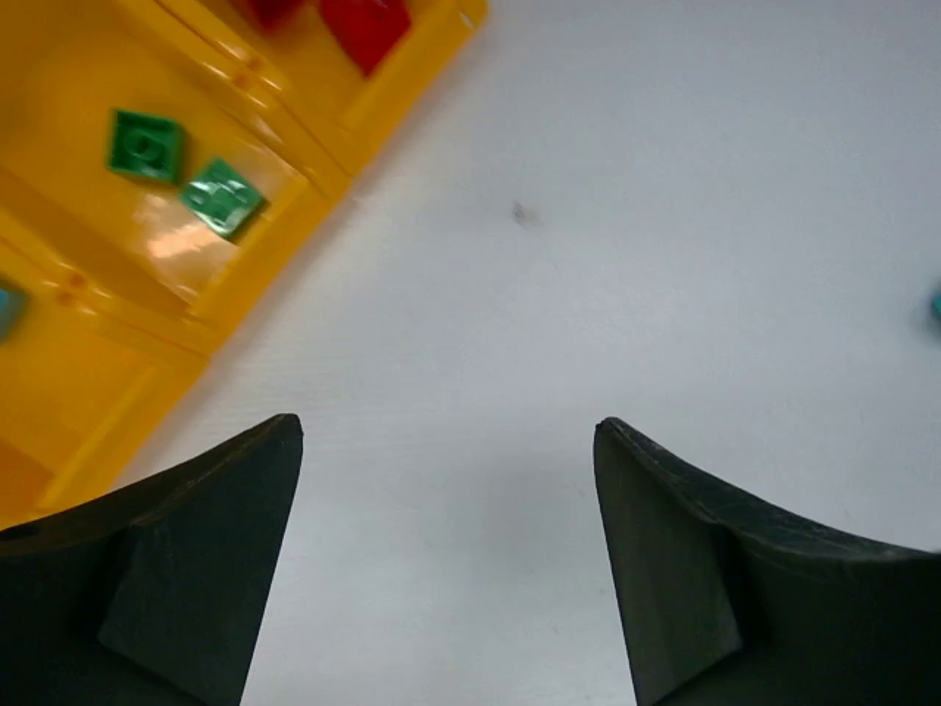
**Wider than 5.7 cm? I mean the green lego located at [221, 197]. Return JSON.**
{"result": false}

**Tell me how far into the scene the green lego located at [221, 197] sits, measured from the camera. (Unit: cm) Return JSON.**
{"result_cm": 30.1}

